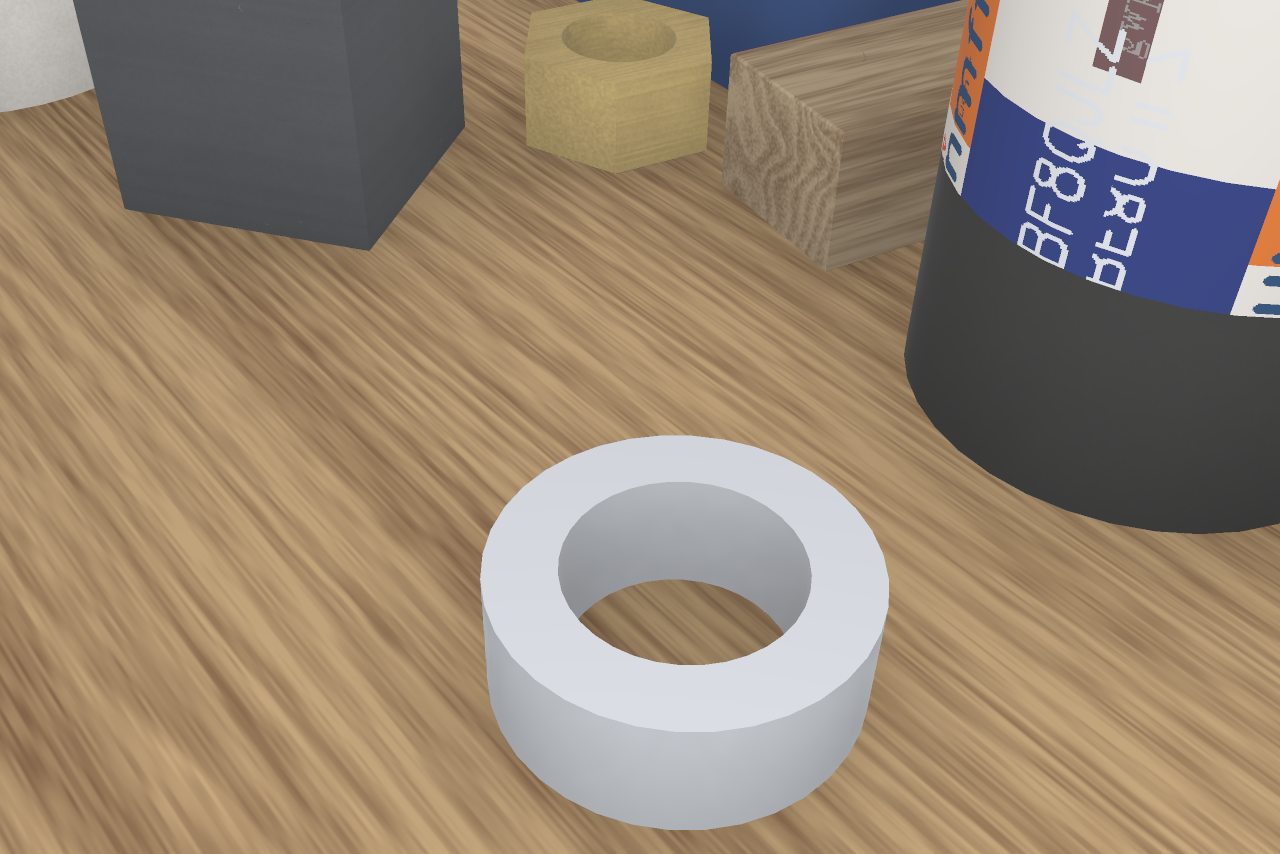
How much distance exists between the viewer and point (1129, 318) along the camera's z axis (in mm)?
188

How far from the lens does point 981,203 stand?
0.199 meters

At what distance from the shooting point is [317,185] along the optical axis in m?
0.254

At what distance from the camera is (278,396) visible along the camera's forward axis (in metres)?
0.227

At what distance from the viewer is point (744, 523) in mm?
187

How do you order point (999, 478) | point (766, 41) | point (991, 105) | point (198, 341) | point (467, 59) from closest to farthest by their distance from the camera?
point (991, 105)
point (999, 478)
point (198, 341)
point (766, 41)
point (467, 59)

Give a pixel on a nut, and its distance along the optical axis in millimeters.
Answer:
[617, 96], 275 millimeters

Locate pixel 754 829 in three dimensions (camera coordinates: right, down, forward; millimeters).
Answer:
(14, 49, 166)

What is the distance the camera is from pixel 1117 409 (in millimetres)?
197

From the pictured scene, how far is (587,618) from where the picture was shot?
0.192m

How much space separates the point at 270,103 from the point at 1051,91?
13.8cm

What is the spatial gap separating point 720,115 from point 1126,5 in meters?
0.148

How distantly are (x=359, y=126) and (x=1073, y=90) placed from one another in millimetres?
127

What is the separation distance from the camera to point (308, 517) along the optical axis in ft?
0.675

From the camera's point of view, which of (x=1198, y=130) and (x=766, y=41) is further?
(x=766, y=41)

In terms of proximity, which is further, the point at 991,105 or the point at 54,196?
the point at 54,196

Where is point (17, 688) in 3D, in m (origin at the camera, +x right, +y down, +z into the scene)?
(-0.081, 0.034, 0.180)

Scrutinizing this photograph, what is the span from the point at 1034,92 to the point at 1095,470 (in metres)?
0.058
